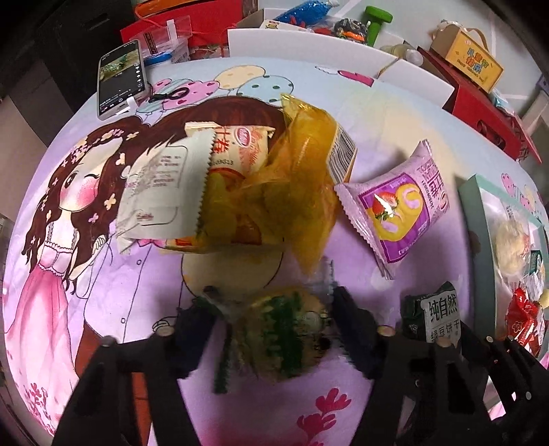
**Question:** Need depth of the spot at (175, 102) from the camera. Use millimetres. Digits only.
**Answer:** 178

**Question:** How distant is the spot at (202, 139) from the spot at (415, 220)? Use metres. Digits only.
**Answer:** 0.130

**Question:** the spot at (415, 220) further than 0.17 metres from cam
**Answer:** no

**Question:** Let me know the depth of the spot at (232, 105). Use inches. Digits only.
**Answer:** 6.8

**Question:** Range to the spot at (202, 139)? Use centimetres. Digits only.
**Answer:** 10.3

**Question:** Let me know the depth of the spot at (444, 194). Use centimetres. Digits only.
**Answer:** 11.8

